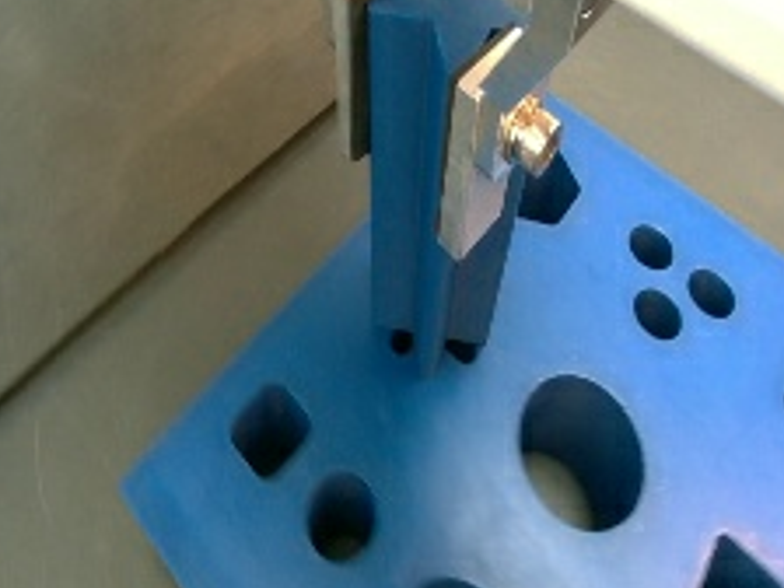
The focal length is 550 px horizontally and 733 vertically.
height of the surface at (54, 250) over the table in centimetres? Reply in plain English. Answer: Its height is 2.7 cm.
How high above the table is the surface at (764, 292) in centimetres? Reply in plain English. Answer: Its height is 4.9 cm.
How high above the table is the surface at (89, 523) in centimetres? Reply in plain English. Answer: Its height is 0.0 cm.
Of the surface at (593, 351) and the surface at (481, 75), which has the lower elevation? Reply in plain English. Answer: The surface at (593, 351) is lower.
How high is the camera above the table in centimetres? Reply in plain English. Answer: The camera is at 21.9 cm.
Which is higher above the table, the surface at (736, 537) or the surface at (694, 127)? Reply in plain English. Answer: It's the surface at (736, 537).
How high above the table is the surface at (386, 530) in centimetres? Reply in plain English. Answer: Its height is 4.9 cm.
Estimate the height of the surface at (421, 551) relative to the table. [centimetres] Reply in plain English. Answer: It's 4.9 cm up.
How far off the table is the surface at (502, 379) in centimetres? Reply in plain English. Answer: Its height is 4.9 cm.
